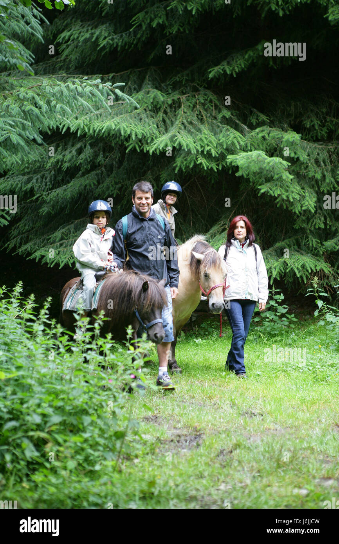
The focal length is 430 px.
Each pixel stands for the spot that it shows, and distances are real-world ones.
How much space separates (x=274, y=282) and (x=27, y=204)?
619cm

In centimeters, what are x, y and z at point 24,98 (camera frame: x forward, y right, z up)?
(614, -205, 246)

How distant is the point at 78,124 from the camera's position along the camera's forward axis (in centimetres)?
751

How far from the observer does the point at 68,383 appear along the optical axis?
2.88 m

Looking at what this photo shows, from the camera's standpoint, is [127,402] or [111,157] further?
[111,157]

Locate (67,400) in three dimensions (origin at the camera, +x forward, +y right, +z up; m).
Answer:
(2.80, -0.66, -0.83)

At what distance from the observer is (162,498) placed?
8.32ft

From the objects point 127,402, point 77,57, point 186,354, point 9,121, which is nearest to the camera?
point 127,402

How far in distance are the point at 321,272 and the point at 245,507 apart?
6905 mm

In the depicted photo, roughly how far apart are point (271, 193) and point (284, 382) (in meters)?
3.49

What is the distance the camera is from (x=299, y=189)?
780cm

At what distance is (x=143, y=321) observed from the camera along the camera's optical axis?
4.69m

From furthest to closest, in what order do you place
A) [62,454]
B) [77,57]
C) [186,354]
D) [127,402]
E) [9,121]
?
[77,57] → [186,354] → [9,121] → [127,402] → [62,454]

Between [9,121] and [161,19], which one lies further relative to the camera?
[161,19]

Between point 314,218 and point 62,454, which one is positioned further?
point 314,218

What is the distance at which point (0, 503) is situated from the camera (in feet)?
7.79

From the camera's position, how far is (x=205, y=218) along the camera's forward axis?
9570 mm

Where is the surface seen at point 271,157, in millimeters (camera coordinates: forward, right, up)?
(7961, 1875, 2106)

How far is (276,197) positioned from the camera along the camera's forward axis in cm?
837

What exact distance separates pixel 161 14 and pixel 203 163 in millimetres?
2978

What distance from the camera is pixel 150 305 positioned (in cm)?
464

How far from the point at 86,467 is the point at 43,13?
11243 mm

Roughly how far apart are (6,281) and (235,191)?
8.02 meters
